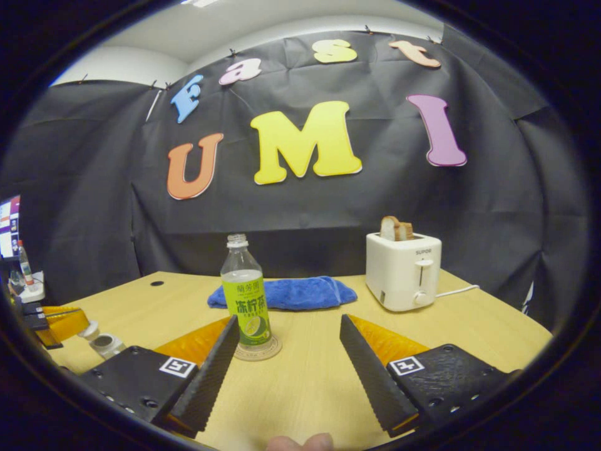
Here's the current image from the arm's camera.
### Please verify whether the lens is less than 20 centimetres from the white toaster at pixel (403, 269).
No

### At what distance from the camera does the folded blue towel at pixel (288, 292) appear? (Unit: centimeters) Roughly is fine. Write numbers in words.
Forty-seven centimetres

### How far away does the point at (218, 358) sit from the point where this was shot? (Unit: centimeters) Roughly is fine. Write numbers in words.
Eight centimetres

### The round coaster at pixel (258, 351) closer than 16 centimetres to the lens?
No

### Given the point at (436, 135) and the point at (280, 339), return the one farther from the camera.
The point at (436, 135)

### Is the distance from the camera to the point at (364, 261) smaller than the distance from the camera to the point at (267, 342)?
No

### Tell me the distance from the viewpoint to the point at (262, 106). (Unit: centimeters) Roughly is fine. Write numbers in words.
Sixty-five centimetres

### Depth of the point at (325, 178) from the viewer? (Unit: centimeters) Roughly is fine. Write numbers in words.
Fifty-eight centimetres

